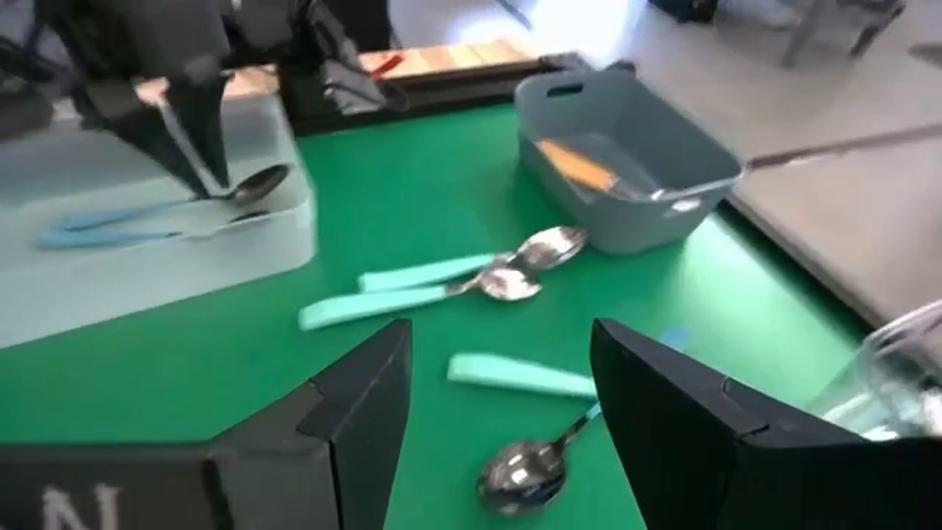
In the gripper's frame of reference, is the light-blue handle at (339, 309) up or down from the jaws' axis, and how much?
Down 10.3cm.
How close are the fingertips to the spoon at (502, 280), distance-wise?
28.3cm.
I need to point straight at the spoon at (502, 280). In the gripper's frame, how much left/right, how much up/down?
Right 1.7cm, down 9.7cm.
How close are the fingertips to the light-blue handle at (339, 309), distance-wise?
26.8cm.
